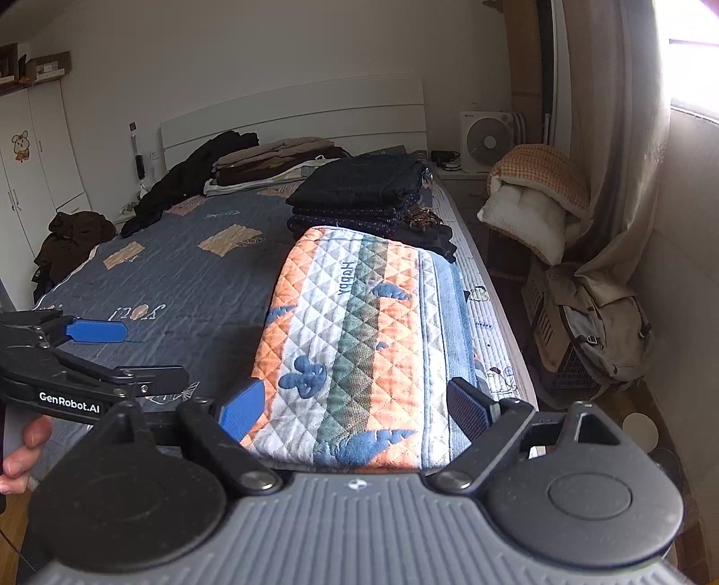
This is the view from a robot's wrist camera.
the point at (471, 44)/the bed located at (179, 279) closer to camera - The bed located at (179, 279).
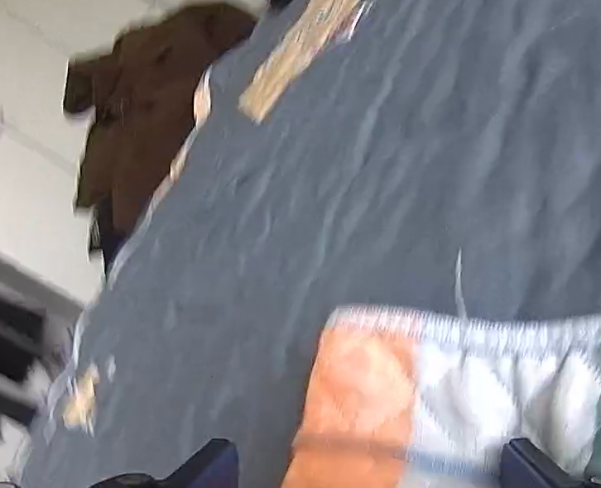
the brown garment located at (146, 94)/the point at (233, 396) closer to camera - The point at (233, 396).
